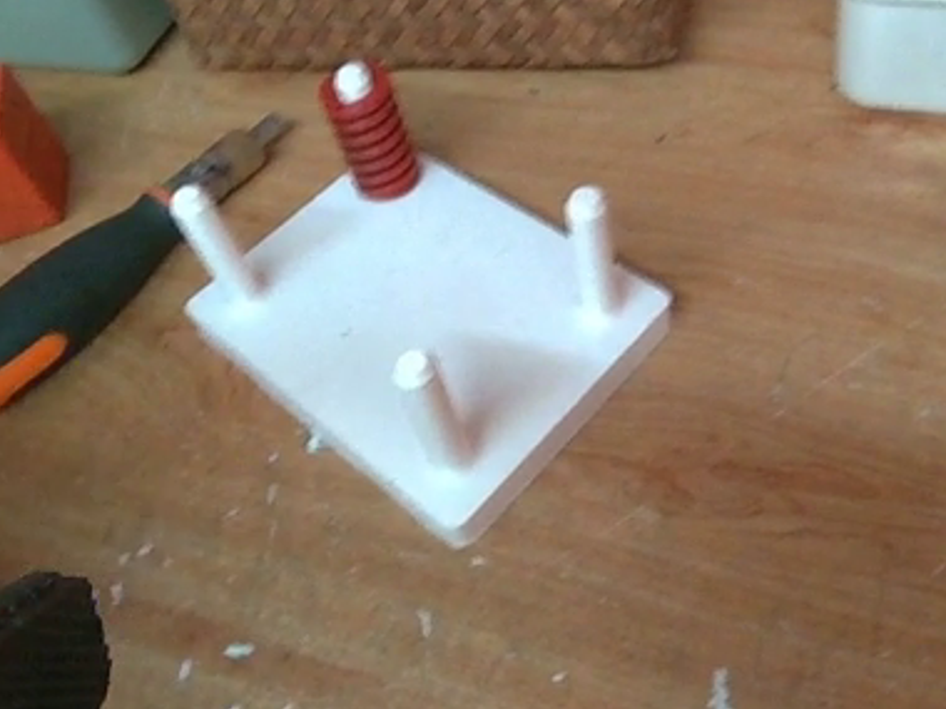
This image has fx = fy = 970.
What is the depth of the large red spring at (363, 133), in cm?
39.1
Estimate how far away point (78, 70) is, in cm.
53.6
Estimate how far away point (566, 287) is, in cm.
37.1
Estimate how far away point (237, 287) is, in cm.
38.3
